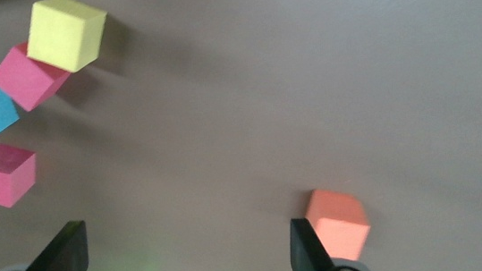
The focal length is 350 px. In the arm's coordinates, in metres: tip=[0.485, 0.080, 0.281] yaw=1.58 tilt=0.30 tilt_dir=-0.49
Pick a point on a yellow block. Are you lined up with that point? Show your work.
Yellow block: pixel (65, 29)
Spot straight below the gripper: (234, 61)
Gap right in the picture ≈ -0.181 m
Gap up in the picture ≈ 0.049 m
Picture right, in the arm's axes = (cos(yaw), sin(yaw)) = (cos(1.58), sin(1.58)) = (-0.009, 1.000)
Picture up, in the arm's axes = (-sin(yaw), cos(yaw)) = (-1.000, -0.009)
Move = gap right × picture right + gap up × picture up = -0.181 × (-0.009, 1.000) + 0.049 × (-1.000, -0.009) = (-0.047, -0.181) m
Goal = tip + move = (0.485, 0.080) + (-0.047, -0.181) = (0.438, -0.101) m
Length of the move = √((-0.047)² + (-0.181)²) = 0.187 m
Lined up (within 0.02 m)? 0.187 ≥ 0.02, so no
